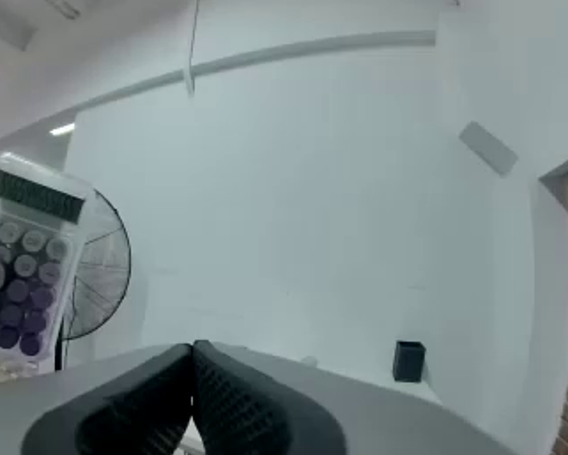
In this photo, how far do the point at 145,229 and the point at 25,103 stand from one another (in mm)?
2262

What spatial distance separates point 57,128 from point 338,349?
2589 millimetres

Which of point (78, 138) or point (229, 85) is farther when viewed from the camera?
point (78, 138)

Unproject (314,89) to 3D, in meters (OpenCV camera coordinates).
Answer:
(0.171, -0.646, 1.225)

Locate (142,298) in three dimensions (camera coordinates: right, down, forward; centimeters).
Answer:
(-69.6, 38.0, 121.3)

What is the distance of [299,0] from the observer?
125.2cm

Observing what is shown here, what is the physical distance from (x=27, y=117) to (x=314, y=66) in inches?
101.98

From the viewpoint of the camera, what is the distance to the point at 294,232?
1.144 m

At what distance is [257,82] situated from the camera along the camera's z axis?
1.282m

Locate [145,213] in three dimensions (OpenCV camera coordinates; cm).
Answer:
(-72.1, -6.9, 128.3)

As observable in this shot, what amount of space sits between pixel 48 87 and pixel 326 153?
2524mm

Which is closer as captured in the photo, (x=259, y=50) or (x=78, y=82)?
(x=259, y=50)

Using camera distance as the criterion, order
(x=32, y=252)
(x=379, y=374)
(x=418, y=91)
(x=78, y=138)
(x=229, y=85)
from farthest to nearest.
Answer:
(x=78, y=138), (x=229, y=85), (x=418, y=91), (x=379, y=374), (x=32, y=252)

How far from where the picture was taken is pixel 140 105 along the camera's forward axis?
141.3cm

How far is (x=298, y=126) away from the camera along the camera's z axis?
1.210m

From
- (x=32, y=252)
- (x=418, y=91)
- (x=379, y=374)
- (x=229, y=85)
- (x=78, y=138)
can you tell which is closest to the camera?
(x=32, y=252)

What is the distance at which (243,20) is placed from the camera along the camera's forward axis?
1.301 metres

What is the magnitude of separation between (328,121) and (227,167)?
1.669 feet

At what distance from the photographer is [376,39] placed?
3.873 feet

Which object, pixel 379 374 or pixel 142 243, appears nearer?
pixel 379 374

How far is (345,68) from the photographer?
121.3 cm

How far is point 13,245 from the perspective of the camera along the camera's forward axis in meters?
0.126

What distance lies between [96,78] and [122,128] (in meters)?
0.598
